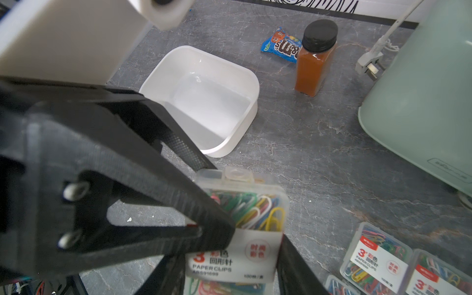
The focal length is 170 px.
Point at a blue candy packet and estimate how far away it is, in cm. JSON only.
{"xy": [279, 46], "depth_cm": 34.4}
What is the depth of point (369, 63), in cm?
25.8
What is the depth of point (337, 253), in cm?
22.4
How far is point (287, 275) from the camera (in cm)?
7.5
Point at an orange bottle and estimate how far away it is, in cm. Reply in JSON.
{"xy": [315, 58], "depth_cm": 23.5}
